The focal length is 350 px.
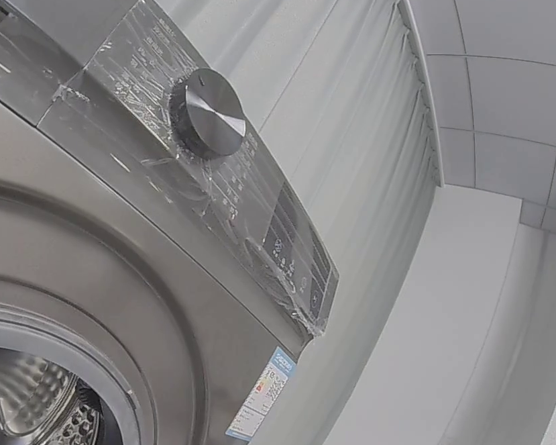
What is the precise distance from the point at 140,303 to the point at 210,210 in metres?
0.083

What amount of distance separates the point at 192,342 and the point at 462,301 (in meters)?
2.776

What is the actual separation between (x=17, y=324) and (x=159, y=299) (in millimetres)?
105

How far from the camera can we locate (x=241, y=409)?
1.087ft

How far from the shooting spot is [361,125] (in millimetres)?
1744

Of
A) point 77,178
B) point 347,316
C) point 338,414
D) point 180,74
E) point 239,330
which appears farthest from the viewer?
point 338,414

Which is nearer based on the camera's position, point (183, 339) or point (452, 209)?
point (183, 339)

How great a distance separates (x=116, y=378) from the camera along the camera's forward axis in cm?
20.8

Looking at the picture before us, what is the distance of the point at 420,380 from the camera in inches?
91.83

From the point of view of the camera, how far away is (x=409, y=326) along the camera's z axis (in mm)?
2577

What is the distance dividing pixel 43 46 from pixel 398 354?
2721 mm

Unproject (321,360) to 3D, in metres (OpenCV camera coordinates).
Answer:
(0.262, 0.712, 1.829)

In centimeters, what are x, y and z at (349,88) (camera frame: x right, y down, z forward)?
(32.4, -57.6, 160.3)

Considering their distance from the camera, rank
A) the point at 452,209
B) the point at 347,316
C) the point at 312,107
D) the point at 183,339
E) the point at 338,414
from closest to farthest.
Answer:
the point at 183,339 → the point at 312,107 → the point at 347,316 → the point at 338,414 → the point at 452,209

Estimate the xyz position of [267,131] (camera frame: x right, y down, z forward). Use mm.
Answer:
(-24, -287, 1168)

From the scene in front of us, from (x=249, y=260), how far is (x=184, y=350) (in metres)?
0.092

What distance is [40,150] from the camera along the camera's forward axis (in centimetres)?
15.5

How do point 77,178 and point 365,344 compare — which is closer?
point 77,178

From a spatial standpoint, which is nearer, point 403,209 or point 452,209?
point 403,209

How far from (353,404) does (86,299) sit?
2.543 m

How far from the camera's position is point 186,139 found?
219mm

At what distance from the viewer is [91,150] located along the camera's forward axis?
178 mm

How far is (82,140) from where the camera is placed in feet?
0.568
